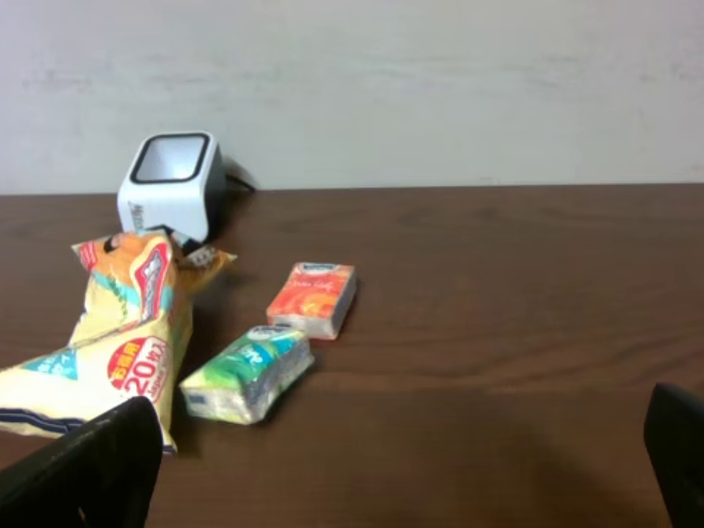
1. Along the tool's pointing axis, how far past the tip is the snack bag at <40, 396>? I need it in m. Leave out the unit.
0.131
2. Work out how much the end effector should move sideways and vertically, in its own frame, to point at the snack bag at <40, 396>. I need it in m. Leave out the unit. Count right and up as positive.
(-0.194, -0.103)
